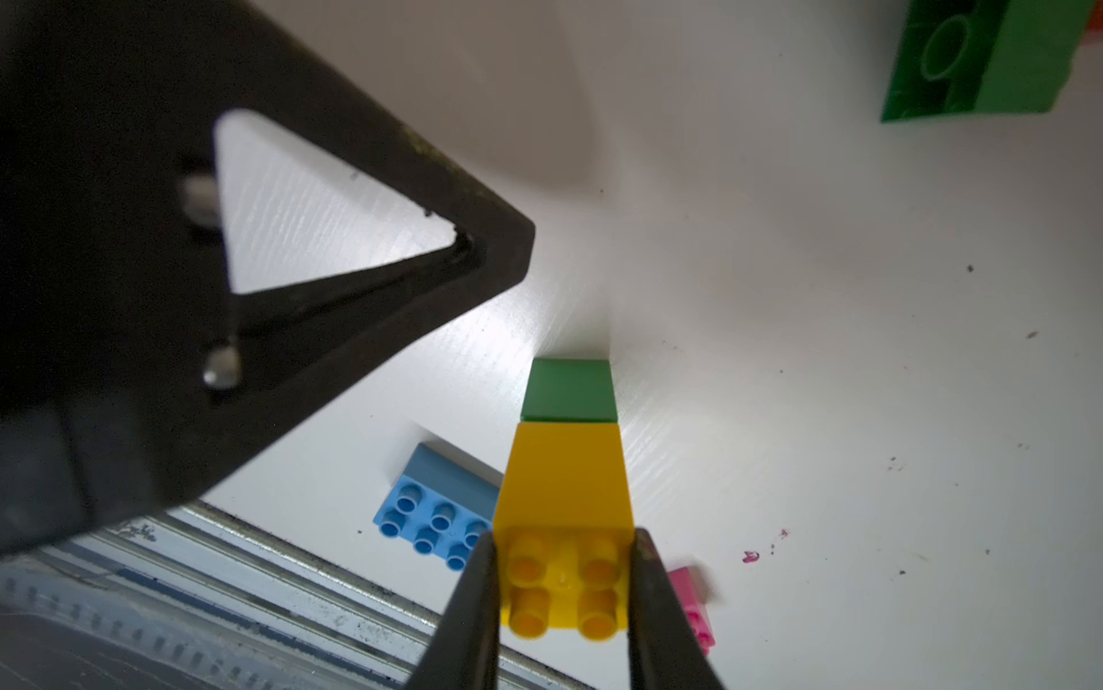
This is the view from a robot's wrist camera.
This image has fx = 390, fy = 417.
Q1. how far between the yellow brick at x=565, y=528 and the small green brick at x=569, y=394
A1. It comes to 5.5 cm.

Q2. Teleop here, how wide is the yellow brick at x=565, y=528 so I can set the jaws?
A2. Looks like 3.1 cm.

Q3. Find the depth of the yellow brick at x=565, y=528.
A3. Somewhere near 8.5 cm.

